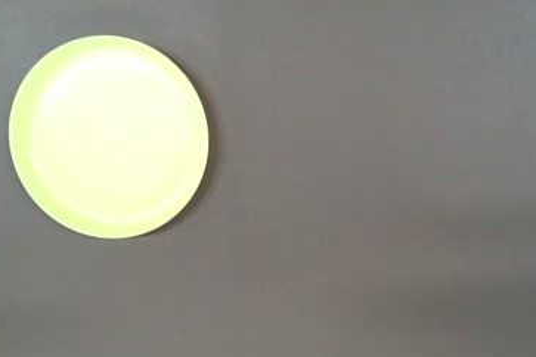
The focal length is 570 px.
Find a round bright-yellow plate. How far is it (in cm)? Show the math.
Position in the image: (110, 133)
Edges: (108, 36), (108, 238)
Size in the image = 238 - 36 = 202 px
Physical size ≈ 18.4 cm
Distance from the camera = focal length × physical size / size in the image = 570 × 18.4 / 202 = 51.9 cm
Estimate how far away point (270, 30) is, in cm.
51.2
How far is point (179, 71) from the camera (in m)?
0.512
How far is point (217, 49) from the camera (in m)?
0.517
